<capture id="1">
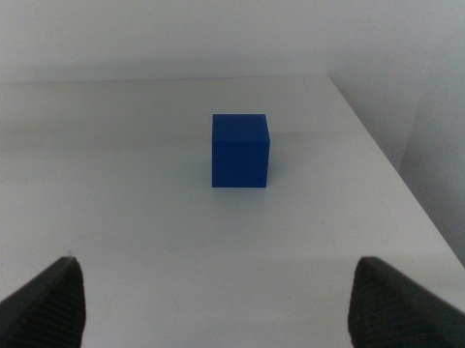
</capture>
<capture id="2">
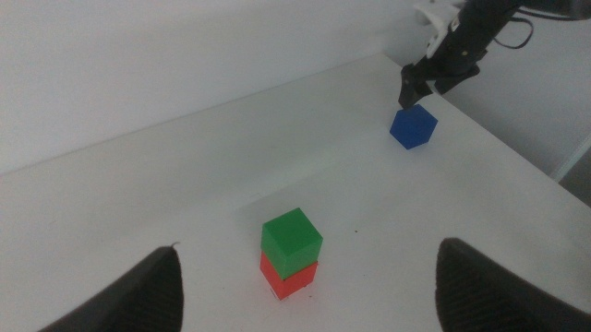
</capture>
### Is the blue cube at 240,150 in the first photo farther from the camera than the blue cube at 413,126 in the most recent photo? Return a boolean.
False

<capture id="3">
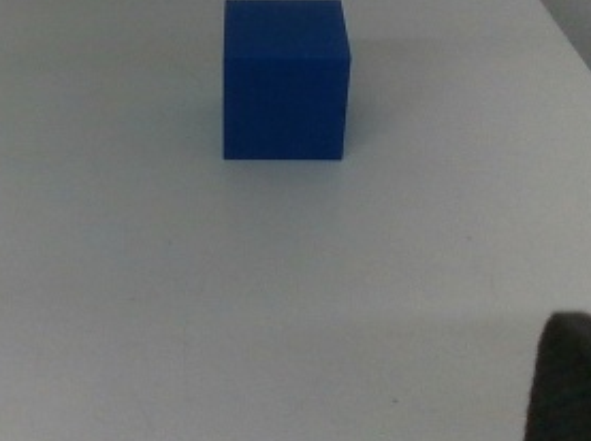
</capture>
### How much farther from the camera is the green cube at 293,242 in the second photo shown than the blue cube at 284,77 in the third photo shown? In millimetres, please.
80

